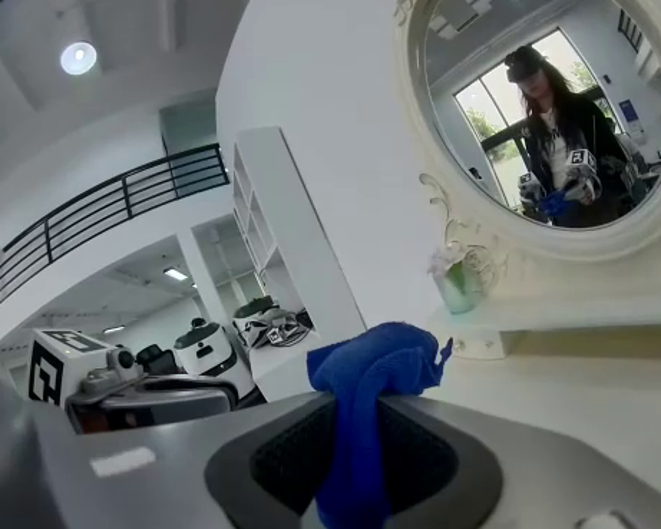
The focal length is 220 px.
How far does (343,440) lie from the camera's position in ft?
0.28

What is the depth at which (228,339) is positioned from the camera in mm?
2299

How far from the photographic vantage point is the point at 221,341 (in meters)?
2.03

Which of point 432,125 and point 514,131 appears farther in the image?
point 432,125

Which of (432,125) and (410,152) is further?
(410,152)

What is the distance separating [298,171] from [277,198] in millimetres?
197

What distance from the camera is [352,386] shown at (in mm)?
94

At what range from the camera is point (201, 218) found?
288.3cm

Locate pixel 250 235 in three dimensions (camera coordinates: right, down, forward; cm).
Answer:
(-59.8, -21.6, 159.2)

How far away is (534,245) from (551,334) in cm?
18.8

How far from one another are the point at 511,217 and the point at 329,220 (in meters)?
0.78

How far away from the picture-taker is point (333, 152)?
78.1 centimetres

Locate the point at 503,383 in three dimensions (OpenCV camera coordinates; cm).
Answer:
(29.3, 20.1, 26.7)

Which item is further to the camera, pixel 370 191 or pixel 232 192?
pixel 232 192

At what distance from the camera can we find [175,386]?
0.15 m

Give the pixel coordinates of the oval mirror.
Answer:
(551, 106)

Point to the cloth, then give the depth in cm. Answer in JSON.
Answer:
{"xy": [364, 393], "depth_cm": 9.1}

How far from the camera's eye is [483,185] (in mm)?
366

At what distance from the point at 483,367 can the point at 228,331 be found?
2783mm
